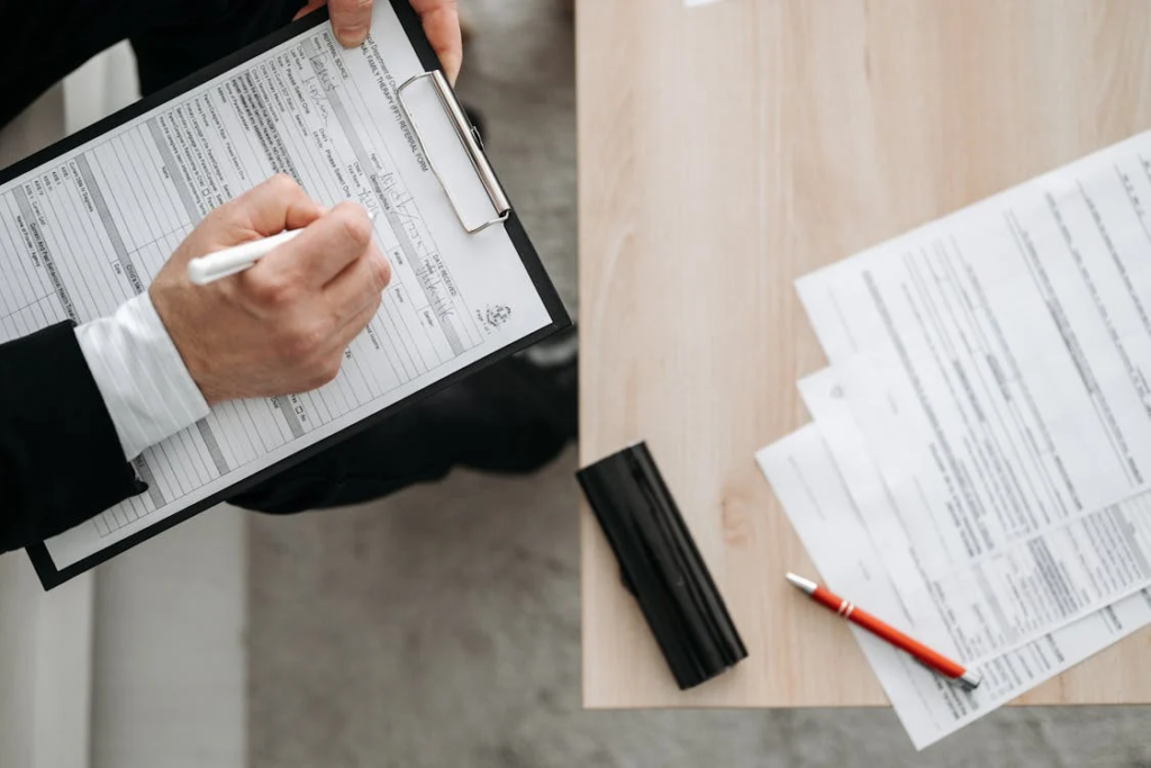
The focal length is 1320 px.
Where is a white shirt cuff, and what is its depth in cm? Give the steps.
Position in the image: (141, 376)
Edge pixels: (116, 309), (166, 437)
Size in pixels = sqrt((166 - 116)**2 + (437 - 309)**2) = 137 px
Real size ~ 8.4 cm
Distance = focal length * real size / size in pixels = 1320 * 8.4 / 137 = 80.9 cm
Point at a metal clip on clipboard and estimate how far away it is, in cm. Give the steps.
Position in the image: (468, 145)
Edge pixels: (420, 74), (496, 224)
Size in pixels = sqrt((496 - 420)**2 + (224 - 74)**2) = 168 px
Real size ~ 10.3 cm
Distance = focal length * real size / size in pixels = 1320 * 10.3 / 168 = 80.9 cm
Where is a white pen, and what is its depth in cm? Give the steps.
Position in the image: (238, 256)
Edge pixels: (188, 276), (374, 213)
Size in pixels = sqrt((374 - 188)**2 + (276 - 213)**2) = 196 px
Real size ~ 11.3 cm
Distance = focal length * real size / size in pixels = 1320 * 11.3 / 196 = 76.1 cm
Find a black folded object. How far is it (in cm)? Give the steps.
Position in the image: (663, 565)
Edge pixels: (608, 457), (714, 675)
Size in pixels = sqrt((714 - 608)**2 + (675 - 457)**2) = 242 px
Real size ~ 16.4 cm
Distance = focal length * real size / size in pixels = 1320 * 16.4 / 242 = 89.5 cm
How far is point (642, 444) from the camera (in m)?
0.905
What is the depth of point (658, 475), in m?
0.904
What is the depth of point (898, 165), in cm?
91.4
